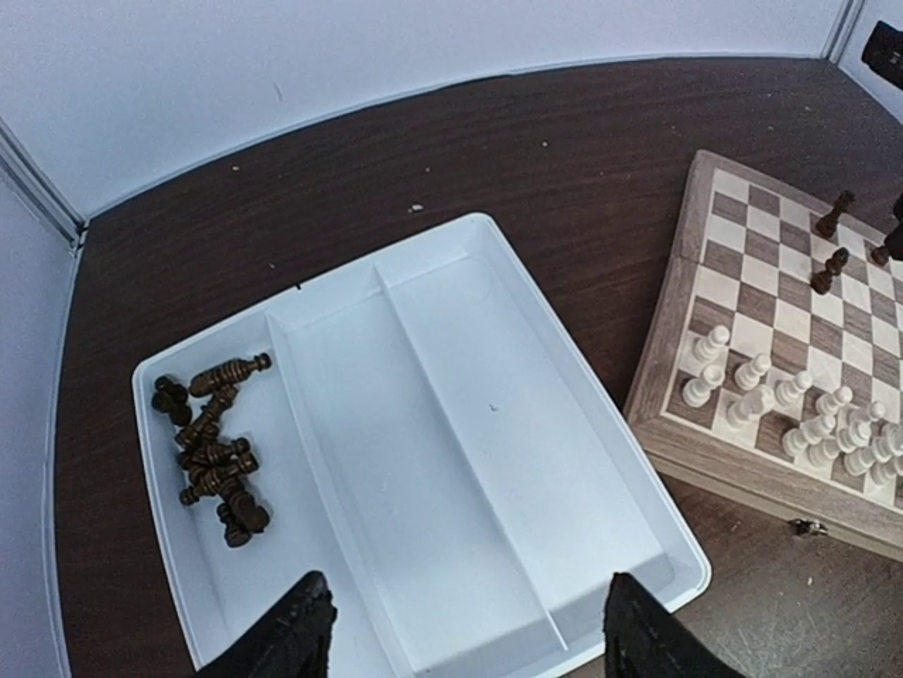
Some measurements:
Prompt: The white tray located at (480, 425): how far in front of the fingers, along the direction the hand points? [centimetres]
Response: about 17.9 centimetres

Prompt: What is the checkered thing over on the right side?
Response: A chessboard

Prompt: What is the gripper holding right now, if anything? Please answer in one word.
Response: Nothing

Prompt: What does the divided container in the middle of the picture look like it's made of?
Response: It looks like it's made of white plastic.

